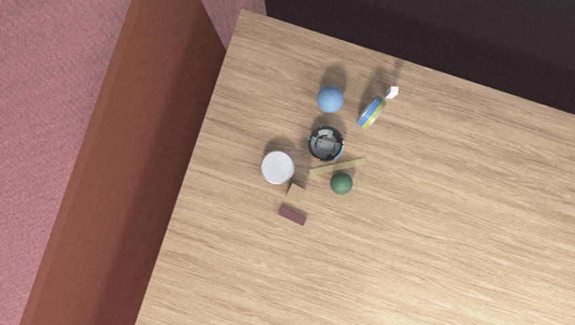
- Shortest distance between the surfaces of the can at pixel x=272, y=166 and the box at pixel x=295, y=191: 1.1 centimetres
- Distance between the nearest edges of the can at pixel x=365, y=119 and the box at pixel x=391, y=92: 1.7 centimetres
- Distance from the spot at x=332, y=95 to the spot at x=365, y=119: 9.7 centimetres
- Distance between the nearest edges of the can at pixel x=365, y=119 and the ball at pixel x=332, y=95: 5.0 centimetres
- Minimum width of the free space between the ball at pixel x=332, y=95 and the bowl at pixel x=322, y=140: 3.4 centimetres
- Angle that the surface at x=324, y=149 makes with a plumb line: 90°
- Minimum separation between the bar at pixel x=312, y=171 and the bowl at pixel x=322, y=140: 2.1 centimetres
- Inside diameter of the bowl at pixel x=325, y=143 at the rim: 8.2 centimetres
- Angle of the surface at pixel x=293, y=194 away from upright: 90°
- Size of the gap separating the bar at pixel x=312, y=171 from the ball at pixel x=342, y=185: 1.4 centimetres
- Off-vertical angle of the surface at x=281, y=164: 90°
